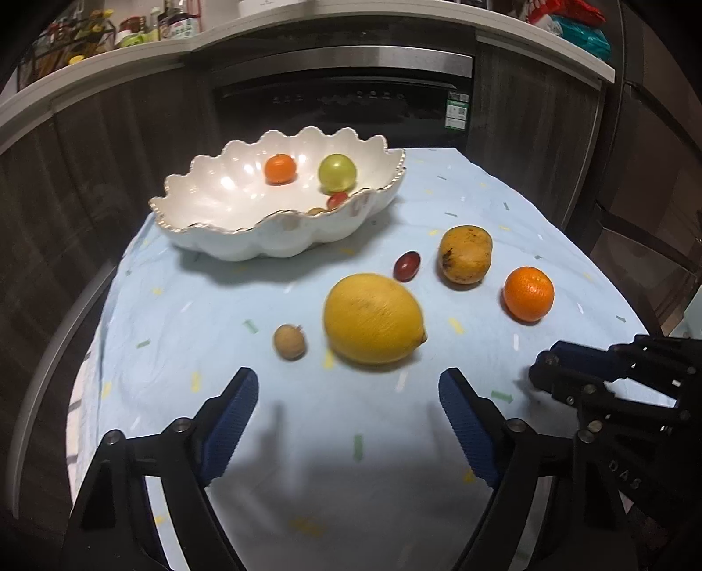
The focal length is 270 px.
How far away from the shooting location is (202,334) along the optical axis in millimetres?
187

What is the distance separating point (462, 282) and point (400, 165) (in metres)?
0.141

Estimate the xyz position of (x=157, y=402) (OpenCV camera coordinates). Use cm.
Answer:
(-13.4, 7.3, 14.4)

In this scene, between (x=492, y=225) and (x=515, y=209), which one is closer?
(x=492, y=225)

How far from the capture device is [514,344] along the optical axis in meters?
0.171

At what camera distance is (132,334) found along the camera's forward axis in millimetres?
183

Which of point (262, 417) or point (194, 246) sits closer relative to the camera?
point (262, 417)

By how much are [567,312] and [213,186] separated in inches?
16.87

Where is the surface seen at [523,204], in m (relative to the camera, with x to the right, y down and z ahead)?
(0.243, -0.129, 0.299)

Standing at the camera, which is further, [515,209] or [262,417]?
[515,209]

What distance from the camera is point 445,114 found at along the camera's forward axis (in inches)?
17.00

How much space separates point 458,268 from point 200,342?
0.207 metres

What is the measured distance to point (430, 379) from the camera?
0.522 ft

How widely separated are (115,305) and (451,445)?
0.318 m

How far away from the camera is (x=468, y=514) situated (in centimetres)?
9.8

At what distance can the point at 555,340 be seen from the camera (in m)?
0.168

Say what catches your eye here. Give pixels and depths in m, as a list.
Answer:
- lemon [373,319]: 0.141 m

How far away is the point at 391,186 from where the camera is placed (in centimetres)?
21.6
